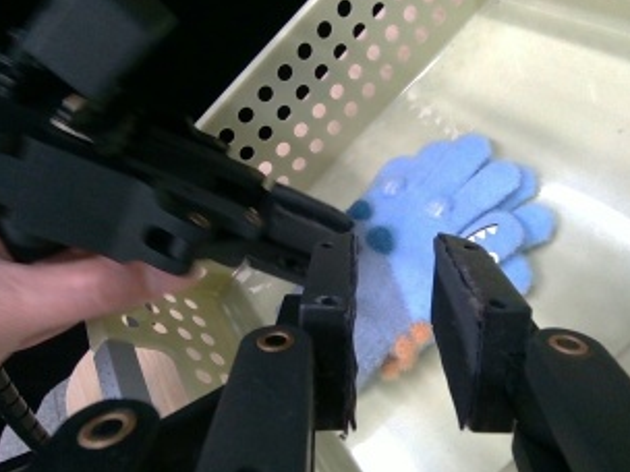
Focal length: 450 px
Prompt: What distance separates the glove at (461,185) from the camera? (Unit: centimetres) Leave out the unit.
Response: 21.0

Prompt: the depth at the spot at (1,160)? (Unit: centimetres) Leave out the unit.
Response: 12.5

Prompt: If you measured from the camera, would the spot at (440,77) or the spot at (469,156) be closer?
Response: spot at (469,156)

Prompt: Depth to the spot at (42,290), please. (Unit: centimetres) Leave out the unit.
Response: 14.5

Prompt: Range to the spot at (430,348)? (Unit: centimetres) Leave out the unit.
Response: 20.1

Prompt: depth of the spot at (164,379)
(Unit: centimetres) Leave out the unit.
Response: 29.2

